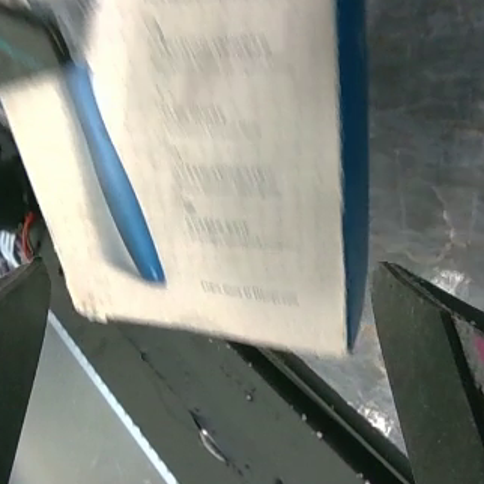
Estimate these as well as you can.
What's the camera's distance to the pack at (191,57), in centimeters?
The depth is 16.2 centimetres.
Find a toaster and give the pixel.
There isn't a toaster in this view.
